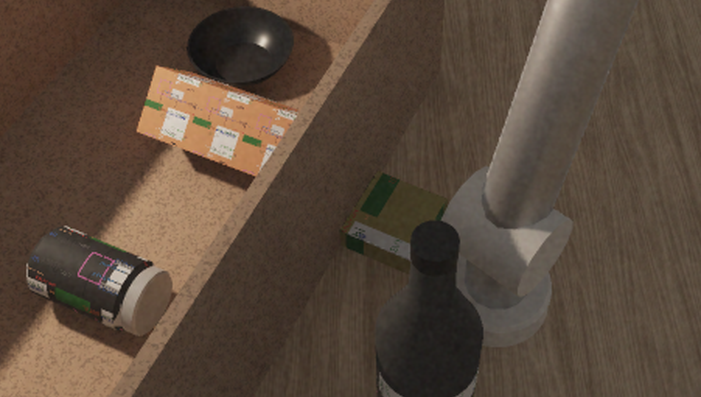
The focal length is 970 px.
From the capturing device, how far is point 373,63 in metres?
0.85

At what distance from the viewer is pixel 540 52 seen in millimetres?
683

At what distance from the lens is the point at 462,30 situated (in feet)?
3.66

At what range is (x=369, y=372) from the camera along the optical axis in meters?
0.87

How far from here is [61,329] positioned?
0.90 meters

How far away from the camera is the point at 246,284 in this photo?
2.447 ft

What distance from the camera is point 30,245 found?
95.7cm

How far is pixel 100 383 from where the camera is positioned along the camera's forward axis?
86.9cm

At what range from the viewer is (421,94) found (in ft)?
3.42
